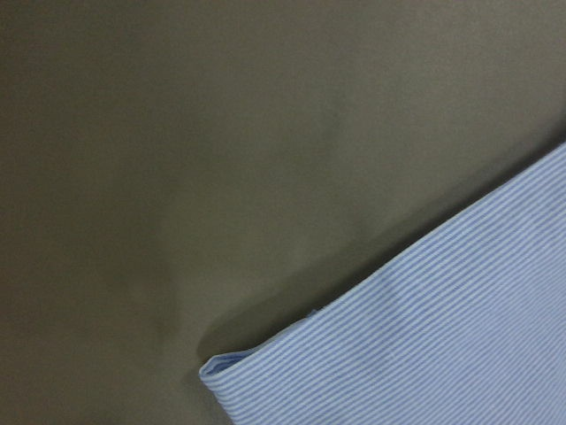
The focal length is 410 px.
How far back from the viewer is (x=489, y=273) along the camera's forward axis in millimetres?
184

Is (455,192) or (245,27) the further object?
(455,192)

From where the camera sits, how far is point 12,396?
16.3 cm

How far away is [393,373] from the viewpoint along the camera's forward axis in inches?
7.12

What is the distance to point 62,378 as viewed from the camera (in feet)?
0.544

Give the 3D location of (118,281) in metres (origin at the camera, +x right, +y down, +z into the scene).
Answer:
(-0.067, 0.027, 0.167)

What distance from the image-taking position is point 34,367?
16.4 centimetres

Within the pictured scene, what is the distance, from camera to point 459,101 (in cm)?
18.8

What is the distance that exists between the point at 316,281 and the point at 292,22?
0.111 meters

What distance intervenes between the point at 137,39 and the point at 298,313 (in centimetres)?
13.1

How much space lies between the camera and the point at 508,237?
18.4 cm

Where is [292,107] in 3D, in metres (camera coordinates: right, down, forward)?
(0.004, -0.046, 0.175)

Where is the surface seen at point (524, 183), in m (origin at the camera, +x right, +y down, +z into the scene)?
(0.109, -0.014, 0.185)

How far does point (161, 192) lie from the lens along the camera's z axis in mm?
167

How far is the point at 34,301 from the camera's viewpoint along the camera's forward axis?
16.1 cm

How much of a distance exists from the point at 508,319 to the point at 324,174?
0.356ft

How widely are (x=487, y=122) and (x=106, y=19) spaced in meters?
0.170

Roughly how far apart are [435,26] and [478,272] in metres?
0.111

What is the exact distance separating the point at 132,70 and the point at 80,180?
48mm

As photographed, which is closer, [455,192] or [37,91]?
[37,91]
